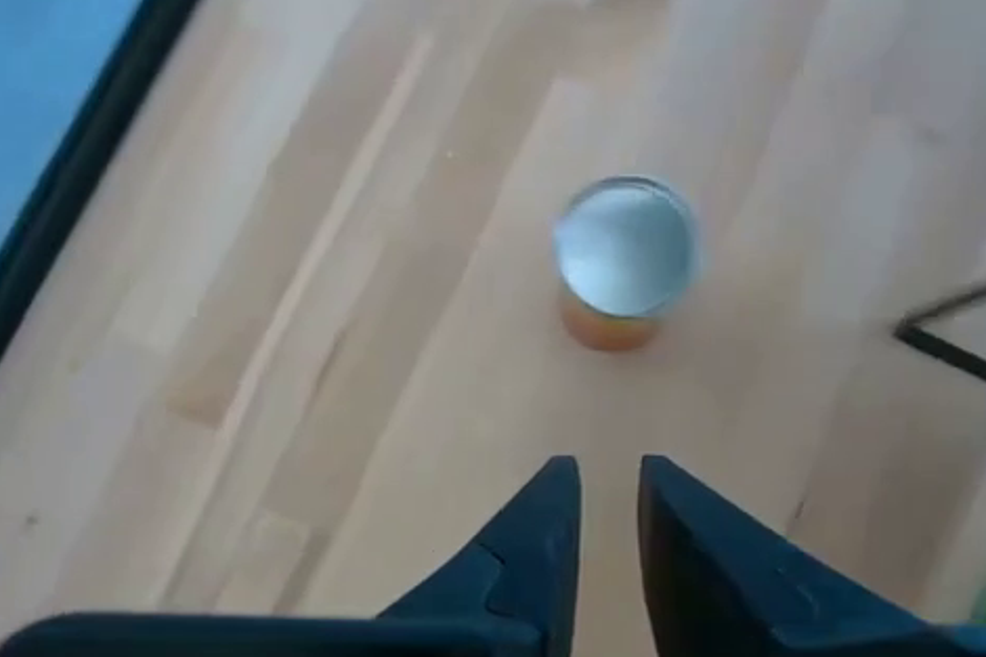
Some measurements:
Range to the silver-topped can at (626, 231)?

about 31.8 centimeters

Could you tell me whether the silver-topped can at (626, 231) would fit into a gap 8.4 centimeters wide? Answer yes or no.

yes

